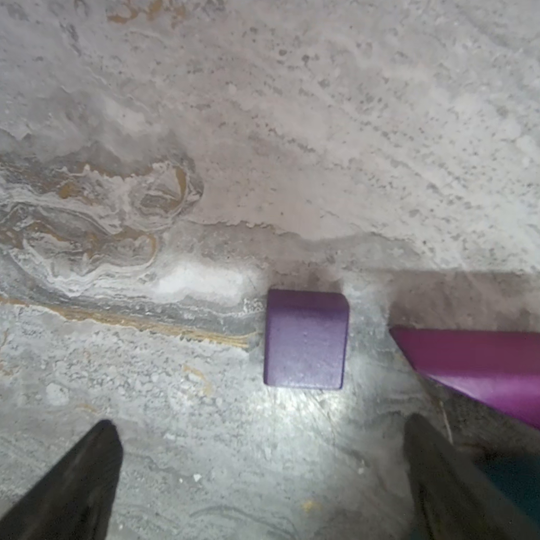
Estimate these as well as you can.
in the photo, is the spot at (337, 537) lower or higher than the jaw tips lower
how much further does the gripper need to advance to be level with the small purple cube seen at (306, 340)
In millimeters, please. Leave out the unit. 31
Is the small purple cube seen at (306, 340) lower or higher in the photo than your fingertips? higher
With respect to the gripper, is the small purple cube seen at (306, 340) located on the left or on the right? right
